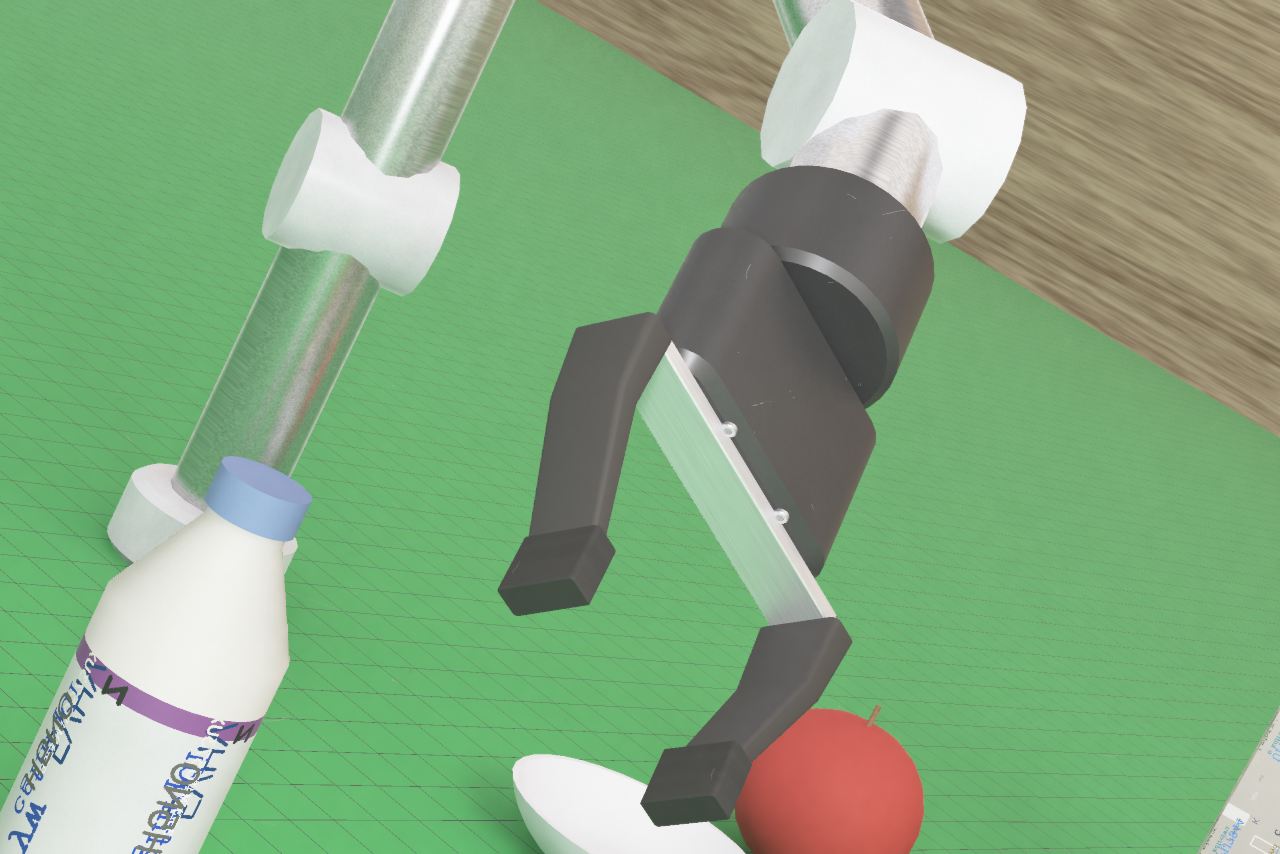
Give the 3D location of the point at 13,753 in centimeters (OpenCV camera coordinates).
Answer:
(-22.3, 11.6, 108.8)

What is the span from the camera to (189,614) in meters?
0.914

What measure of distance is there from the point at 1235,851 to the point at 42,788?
1.832ft

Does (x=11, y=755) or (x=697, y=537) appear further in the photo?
(x=697, y=537)

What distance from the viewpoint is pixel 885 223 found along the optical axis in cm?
93.3

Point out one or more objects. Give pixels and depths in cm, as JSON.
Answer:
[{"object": "bottle", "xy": [166, 683], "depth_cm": 91.4}]

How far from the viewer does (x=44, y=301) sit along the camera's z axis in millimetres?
1676

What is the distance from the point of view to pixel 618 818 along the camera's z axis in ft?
4.230

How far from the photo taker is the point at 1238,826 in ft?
4.190

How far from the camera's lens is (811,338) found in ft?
3.010

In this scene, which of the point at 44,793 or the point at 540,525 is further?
the point at 44,793

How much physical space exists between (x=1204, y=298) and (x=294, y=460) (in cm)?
268.4

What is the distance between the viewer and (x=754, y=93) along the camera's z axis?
4.314 m

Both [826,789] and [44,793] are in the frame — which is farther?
[826,789]

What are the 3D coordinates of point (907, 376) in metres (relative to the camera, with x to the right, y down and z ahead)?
(0.250, -0.047, 2.858)

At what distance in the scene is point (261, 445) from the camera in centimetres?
132.7

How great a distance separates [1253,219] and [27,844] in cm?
309.8

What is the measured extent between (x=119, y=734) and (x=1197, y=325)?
3.094 metres
